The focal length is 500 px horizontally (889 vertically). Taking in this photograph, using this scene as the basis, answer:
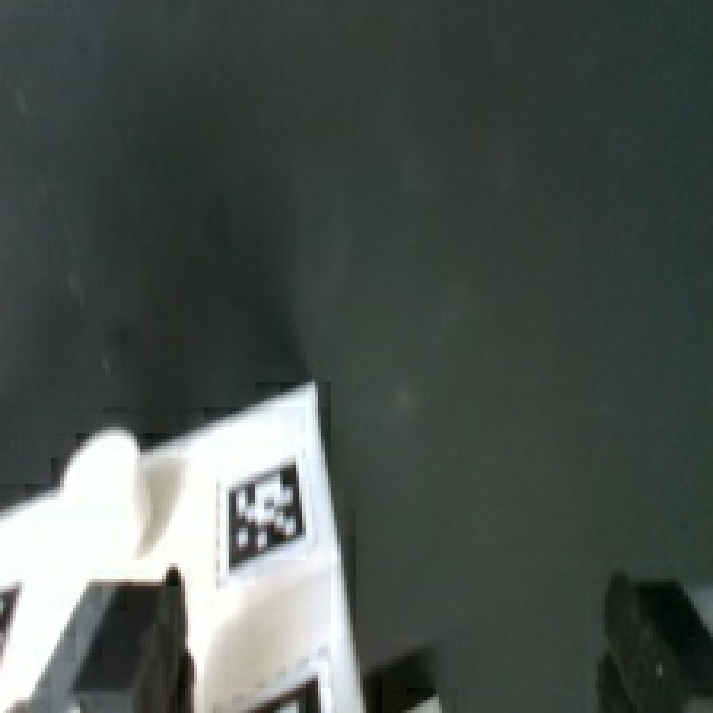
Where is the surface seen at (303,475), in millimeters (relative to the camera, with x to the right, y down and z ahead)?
(-17, 21, 150)

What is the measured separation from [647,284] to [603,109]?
0.048 meters

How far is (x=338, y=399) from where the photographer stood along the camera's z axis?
0.175 m

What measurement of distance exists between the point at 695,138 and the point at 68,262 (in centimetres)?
20.8

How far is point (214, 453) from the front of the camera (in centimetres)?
16.1

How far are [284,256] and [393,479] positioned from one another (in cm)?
6.5

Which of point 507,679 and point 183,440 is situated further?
point 507,679

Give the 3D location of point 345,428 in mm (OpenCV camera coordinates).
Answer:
(-6, 15, 178)

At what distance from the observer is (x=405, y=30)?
0.485ft

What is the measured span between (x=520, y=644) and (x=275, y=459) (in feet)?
0.445

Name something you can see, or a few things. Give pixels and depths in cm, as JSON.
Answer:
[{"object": "rounded white knob", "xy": [103, 485], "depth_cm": 13.5}]

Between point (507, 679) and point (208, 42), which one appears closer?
point (208, 42)

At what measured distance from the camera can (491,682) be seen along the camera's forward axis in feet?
0.758

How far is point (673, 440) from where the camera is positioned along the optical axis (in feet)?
0.714

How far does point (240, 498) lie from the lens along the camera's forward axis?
0.148m

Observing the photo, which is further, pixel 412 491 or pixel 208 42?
pixel 412 491

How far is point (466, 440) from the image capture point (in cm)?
19.2

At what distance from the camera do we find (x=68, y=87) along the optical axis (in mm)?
132
